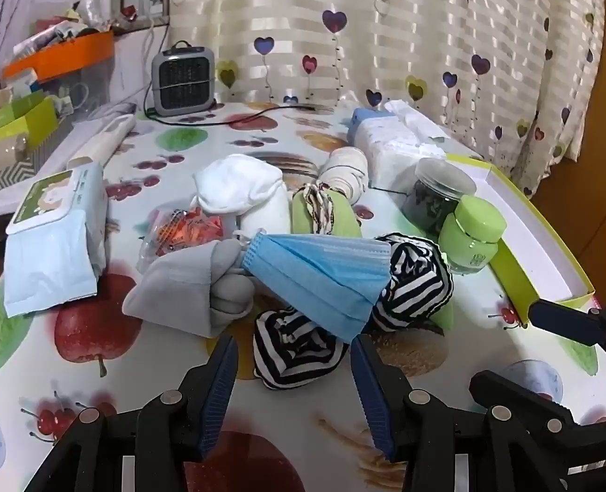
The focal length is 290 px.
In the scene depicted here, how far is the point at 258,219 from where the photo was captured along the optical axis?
0.24 metres

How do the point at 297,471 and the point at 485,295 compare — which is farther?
the point at 485,295

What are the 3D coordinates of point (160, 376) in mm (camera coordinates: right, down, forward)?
(-88, 80, 149)

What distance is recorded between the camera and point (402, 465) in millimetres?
124

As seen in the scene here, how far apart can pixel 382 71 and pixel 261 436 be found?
79.3 centimetres

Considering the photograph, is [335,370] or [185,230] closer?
[335,370]

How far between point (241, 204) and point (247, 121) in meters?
0.31

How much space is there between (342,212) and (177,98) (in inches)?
16.59

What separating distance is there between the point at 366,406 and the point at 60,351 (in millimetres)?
207

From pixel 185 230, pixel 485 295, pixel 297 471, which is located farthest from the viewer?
pixel 485 295

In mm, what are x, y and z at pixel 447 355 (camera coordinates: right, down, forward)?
(108, 79, 183)

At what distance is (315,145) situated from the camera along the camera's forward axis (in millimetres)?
406

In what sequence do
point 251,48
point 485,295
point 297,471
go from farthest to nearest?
point 251,48
point 485,295
point 297,471

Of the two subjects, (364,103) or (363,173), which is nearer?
(363,173)

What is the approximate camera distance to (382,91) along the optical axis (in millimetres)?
676

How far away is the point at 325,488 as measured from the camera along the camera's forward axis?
114mm

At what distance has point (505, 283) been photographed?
23.8 centimetres

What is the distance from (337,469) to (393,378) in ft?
0.29

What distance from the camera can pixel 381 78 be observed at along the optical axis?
25.63 inches

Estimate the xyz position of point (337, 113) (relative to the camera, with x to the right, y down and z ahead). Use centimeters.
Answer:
(7.2, -27.6, 55.0)

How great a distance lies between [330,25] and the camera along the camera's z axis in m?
0.56

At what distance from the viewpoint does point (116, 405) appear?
12.9 centimetres

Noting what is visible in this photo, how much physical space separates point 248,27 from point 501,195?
615 mm
